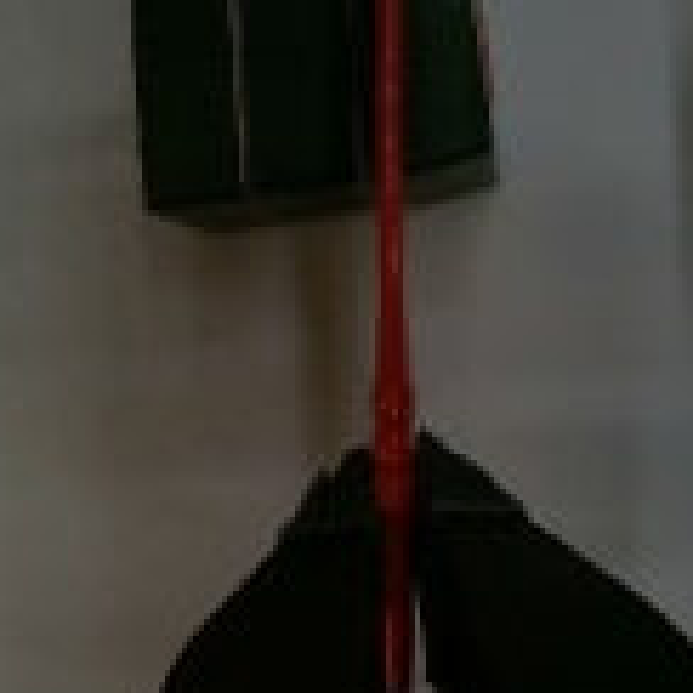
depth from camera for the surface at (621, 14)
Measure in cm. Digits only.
18.6
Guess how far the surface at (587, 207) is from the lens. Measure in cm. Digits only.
18.8
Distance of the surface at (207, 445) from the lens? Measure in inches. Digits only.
8.1
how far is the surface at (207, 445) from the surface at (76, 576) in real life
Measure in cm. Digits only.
4.2
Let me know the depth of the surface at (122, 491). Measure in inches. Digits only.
8.3
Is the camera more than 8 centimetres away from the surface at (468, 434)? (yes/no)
yes
